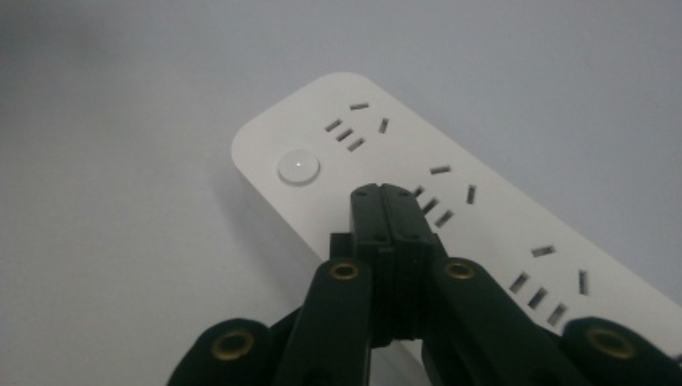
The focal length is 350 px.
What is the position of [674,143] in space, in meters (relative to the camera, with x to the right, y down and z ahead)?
(0.165, -0.024, 0.172)

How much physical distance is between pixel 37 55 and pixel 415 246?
0.25 meters

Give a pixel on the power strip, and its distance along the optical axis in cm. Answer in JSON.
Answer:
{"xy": [451, 211], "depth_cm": 11.7}

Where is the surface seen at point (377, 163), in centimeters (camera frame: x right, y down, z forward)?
(1.3, -1.1, 12.7)

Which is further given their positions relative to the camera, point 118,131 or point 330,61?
point 330,61

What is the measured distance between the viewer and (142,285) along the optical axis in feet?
0.44

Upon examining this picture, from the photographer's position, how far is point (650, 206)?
0.15m

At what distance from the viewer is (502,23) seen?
22.3cm

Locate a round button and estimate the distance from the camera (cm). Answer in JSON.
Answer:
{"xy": [296, 169], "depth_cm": 12.4}

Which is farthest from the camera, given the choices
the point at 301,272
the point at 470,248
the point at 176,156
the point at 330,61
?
the point at 330,61

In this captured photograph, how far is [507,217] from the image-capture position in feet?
0.38

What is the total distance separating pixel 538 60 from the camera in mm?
204

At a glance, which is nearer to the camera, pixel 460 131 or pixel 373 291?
pixel 373 291

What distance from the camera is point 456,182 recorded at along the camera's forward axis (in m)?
0.12

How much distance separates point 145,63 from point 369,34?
0.440 feet

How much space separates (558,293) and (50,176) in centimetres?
21.2

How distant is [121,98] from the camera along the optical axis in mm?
188

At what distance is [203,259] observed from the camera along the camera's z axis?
0.14m

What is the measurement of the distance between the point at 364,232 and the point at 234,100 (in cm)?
14.0
